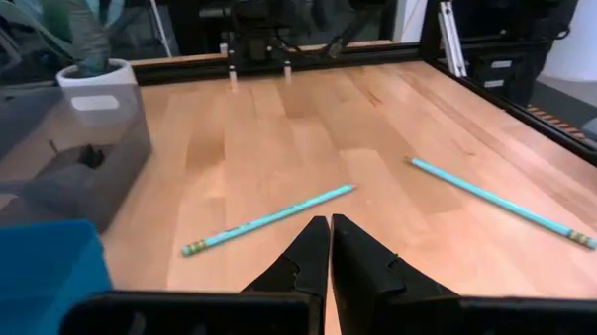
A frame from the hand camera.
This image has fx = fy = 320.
From the camera's viewpoint, the farther of the spot at <475, 287> and the spot at <586, 193> is the spot at <586, 193>.
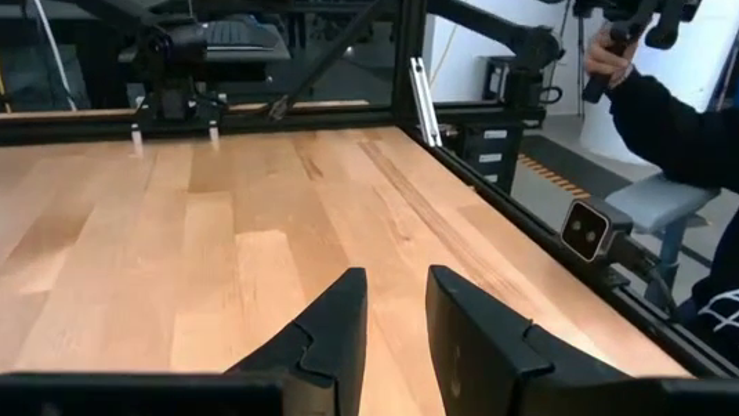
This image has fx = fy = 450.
From the camera's viewpoint, the farther of the spot at <37, 7> and the spot at <629, 118> is the spot at <37, 7>.
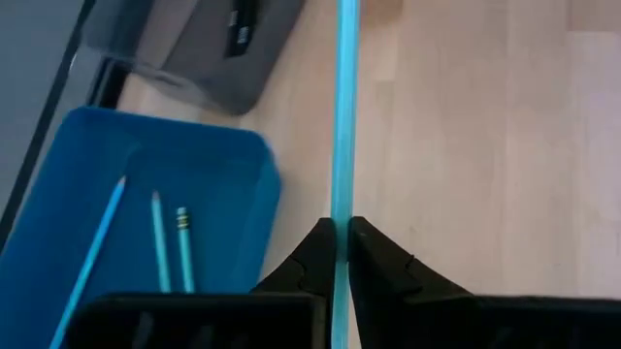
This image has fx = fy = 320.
From the camera's viewpoint, the farther of the spot at <408, 142> and the spot at <295, 60> is the spot at <295, 60>.
